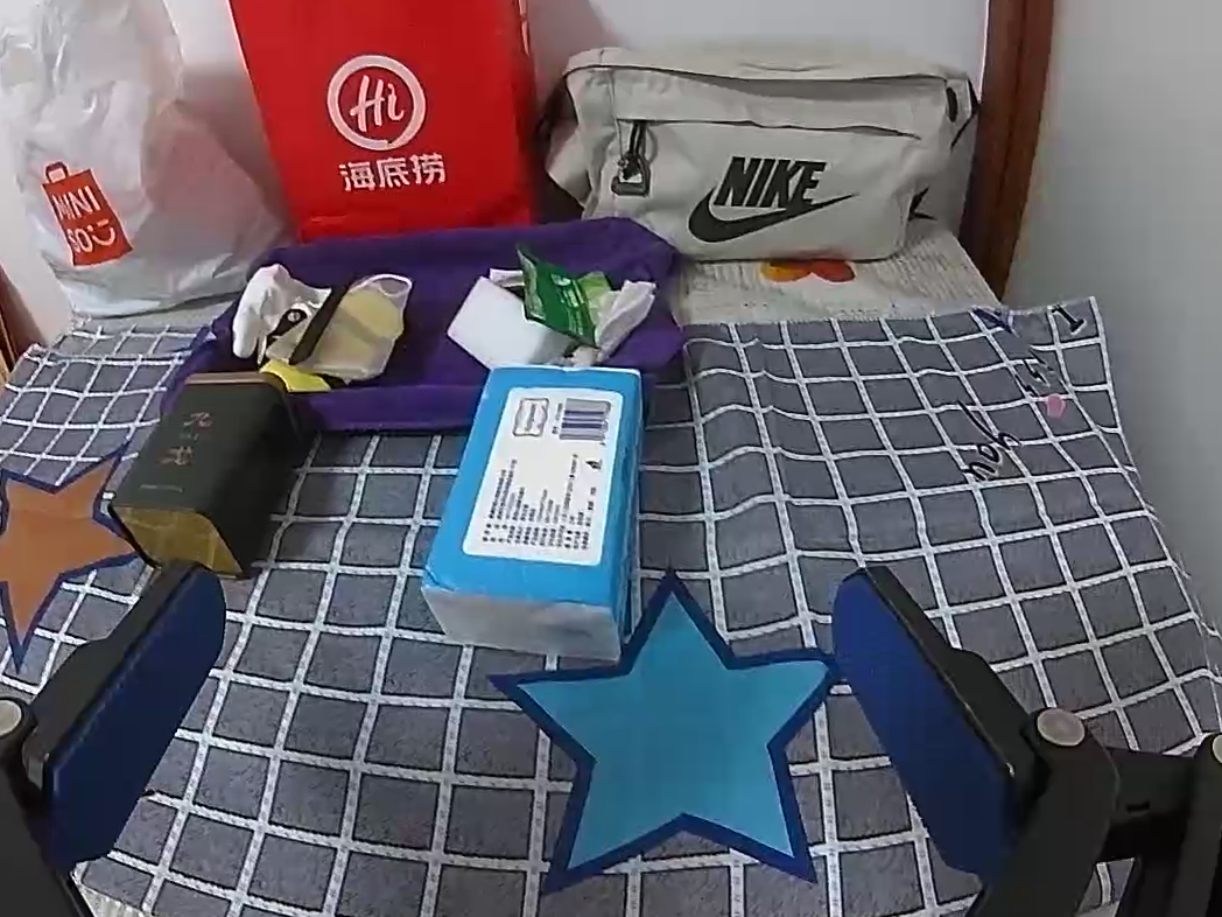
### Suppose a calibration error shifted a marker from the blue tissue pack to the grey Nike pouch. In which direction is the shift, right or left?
Right

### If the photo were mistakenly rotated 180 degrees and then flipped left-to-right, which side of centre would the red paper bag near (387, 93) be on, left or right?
Left

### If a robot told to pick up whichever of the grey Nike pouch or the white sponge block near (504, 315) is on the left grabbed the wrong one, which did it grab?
The grey Nike pouch

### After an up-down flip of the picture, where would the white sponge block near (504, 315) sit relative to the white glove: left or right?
Right

